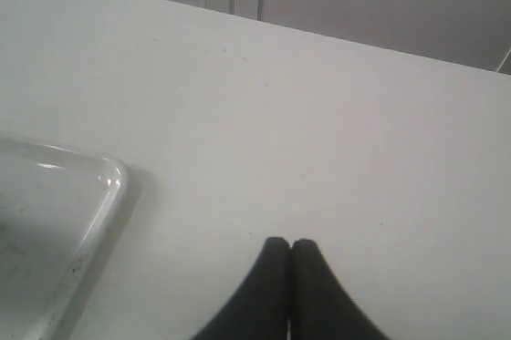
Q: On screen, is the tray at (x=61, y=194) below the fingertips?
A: No.
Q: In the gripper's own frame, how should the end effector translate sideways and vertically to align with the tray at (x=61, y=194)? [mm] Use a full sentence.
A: Move the gripper 167 mm to the left and 73 mm down.
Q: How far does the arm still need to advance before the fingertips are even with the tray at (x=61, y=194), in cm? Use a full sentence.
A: The gripper's remaining advance to be level with the tray at (x=61, y=194) is 20.5 cm.
